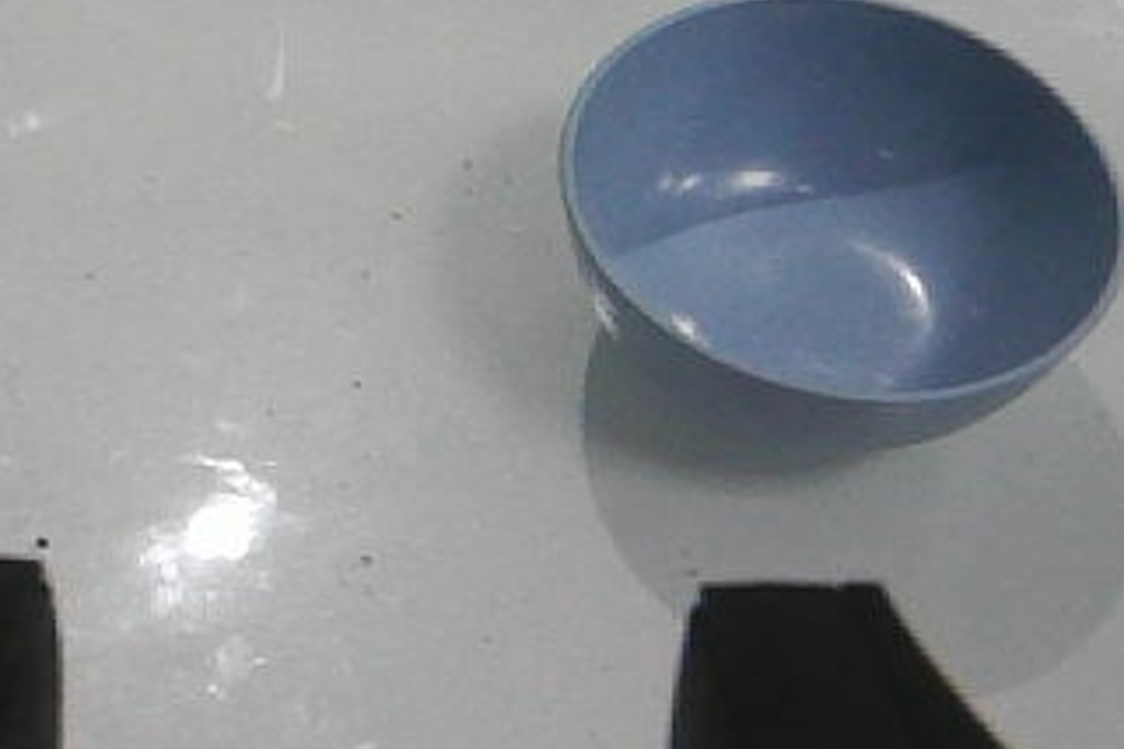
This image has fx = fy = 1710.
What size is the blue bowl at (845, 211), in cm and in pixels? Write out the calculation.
True span ≈ 13.3 cm
Edge pixels: (584, 93), (1082, 333)
Span in pixels = sqrt((1082 - 584)^2 + (333 - 93)^2) = 553 px
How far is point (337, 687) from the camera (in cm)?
39.1
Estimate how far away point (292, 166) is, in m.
0.494
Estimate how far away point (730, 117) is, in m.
0.474
